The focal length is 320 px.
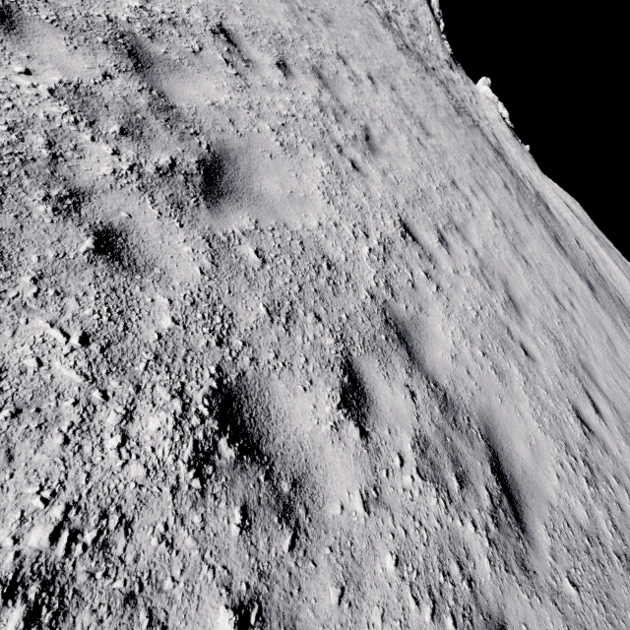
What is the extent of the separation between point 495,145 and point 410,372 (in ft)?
62.7

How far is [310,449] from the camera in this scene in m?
2.05

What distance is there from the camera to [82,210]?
2033mm

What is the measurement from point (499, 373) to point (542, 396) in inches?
42.6

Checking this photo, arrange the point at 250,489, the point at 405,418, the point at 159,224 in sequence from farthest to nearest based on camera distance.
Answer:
the point at 405,418
the point at 159,224
the point at 250,489

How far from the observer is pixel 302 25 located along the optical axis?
7.43 metres

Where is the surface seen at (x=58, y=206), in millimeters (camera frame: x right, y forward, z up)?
(-1592, 1956, 675)

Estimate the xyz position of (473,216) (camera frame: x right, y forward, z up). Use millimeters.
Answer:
(3813, 7555, 2373)

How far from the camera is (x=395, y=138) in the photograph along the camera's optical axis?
7.12 metres

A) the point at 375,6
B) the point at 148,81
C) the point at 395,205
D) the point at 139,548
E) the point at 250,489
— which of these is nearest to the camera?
the point at 139,548

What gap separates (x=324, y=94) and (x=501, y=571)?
7225mm

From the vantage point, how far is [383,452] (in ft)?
7.89

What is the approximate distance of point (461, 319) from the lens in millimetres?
4422

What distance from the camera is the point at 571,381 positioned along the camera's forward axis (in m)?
5.71

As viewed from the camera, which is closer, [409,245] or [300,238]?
[300,238]

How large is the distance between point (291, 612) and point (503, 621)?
175 cm

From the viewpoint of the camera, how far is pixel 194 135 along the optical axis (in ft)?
10.5

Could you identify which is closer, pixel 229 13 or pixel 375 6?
pixel 229 13

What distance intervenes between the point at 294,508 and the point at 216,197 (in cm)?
255

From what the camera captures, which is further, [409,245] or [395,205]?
[395,205]

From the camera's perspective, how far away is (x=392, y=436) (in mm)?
2549

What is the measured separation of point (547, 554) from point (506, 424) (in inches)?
48.1

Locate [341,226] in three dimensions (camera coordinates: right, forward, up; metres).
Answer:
(0.32, 3.89, 1.09)
